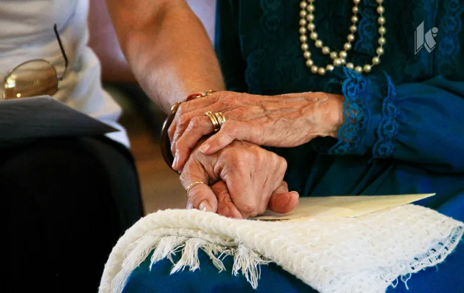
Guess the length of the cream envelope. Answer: 176 mm
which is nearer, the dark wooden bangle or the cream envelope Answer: the cream envelope
